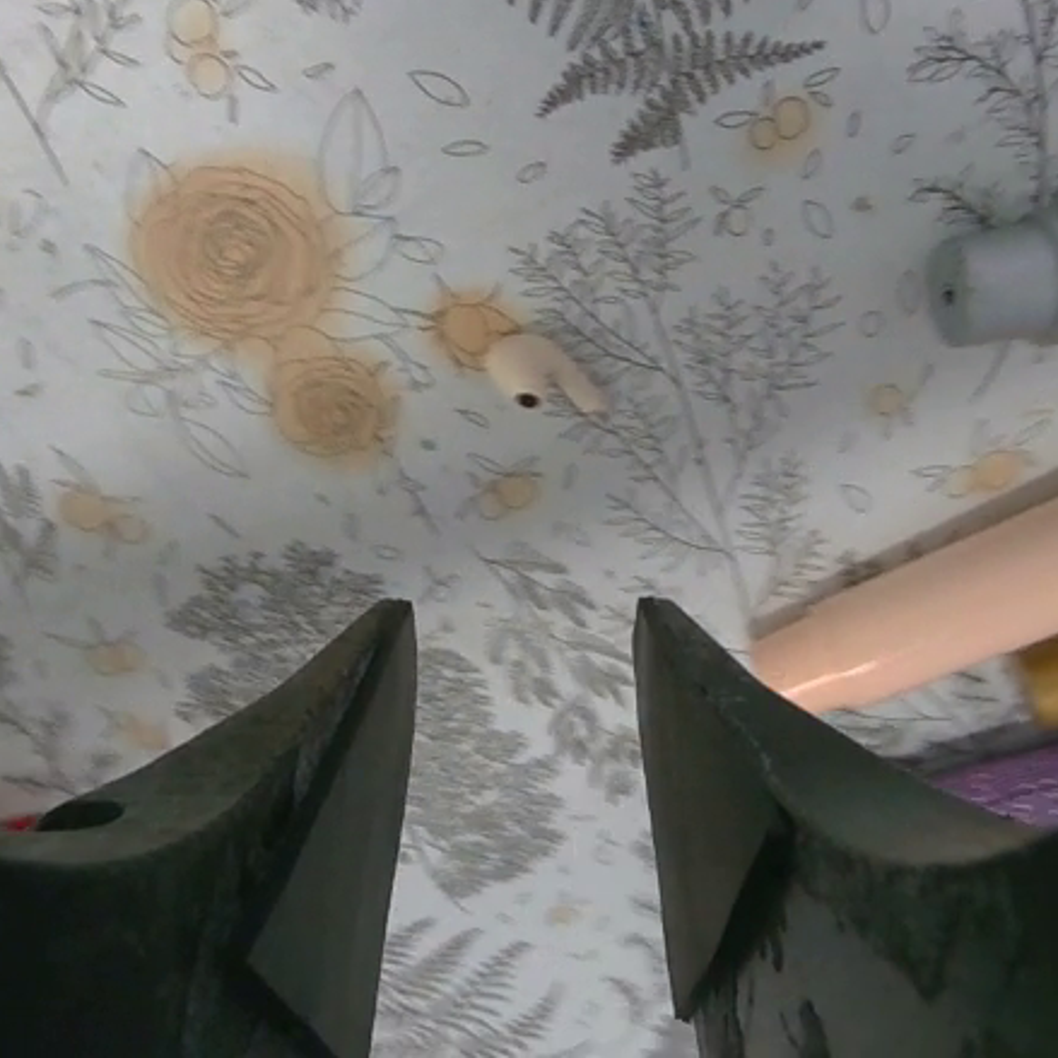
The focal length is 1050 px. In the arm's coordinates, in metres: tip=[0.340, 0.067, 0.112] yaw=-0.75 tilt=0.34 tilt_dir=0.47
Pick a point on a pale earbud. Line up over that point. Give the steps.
Pale earbud: at (529, 365)
Going straight down, the gripper lands at: (469, 322)
Error right in the image ≈ 0.014 m
Error up in the image ≈ -0.012 m
Image right, in the arm's axes = (cos(yaw), sin(yaw)) = (cos(-0.75), sin(-0.75)) = (0.732, -0.682)
Image up, in the arm's axes = (-sin(yaw), cos(yaw)) = (0.682, 0.732)
Move = error right · image right + error up · image up = 0.014 · (0.732, -0.682) + (-0.012) · (0.682, 0.732) = (0.002, -0.018) m
Goal = tip + move = (0.340, 0.067) + (0.002, -0.018) = (0.342, 0.049) m
Length of the move = √(0.002² + (-0.018)²) = 0.018 m
Lined up already (within 0.02 m)? 0.018 < 0.02, so yes
